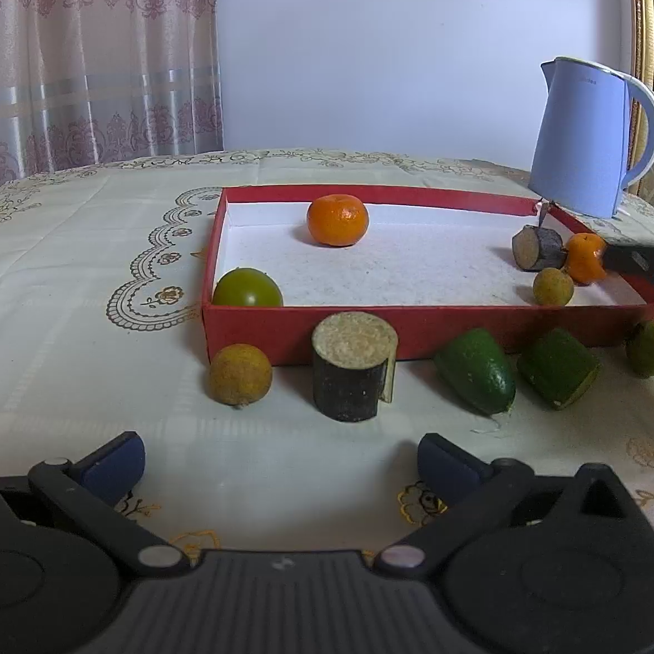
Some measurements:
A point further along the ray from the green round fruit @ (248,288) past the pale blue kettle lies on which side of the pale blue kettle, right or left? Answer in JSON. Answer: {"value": "right"}
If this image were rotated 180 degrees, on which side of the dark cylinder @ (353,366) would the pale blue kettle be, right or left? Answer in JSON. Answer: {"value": "left"}
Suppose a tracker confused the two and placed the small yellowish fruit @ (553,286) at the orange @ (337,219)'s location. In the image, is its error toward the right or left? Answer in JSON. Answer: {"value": "left"}
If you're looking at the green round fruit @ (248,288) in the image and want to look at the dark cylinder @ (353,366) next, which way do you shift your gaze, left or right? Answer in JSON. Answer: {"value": "right"}
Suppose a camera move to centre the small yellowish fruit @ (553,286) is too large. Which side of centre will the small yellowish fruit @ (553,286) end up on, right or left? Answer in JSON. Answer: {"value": "left"}
